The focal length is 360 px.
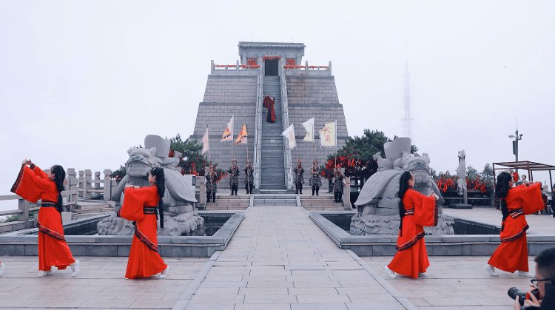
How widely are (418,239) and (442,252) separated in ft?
6.83

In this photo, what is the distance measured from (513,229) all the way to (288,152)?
17.9 m

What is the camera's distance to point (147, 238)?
4883 mm

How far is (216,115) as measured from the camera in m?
29.7

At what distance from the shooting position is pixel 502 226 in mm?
5305

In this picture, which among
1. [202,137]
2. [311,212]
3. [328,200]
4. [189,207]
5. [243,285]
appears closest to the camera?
[243,285]

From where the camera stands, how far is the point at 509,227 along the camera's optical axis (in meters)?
5.12

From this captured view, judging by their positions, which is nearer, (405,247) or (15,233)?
(405,247)

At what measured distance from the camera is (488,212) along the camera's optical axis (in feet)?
50.3

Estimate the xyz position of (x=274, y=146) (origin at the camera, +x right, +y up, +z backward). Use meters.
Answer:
(-0.18, 0.61, -24.48)

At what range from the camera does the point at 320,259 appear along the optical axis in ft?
19.6

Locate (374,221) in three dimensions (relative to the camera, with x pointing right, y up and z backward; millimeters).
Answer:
(2122, -1452, -7828)

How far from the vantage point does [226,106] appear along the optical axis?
99.2 feet

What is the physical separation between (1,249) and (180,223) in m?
3.17

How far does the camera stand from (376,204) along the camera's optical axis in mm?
7977

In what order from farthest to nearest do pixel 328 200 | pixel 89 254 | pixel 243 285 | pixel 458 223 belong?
pixel 328 200
pixel 458 223
pixel 89 254
pixel 243 285

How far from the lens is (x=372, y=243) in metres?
6.57

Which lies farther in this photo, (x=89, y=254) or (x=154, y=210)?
(x=89, y=254)

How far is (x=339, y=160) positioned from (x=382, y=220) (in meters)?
9.88

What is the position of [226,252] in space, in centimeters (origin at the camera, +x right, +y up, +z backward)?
(-92, -175, -641)

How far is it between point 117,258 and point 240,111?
2441cm

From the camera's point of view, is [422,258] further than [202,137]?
No

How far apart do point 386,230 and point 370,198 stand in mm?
756
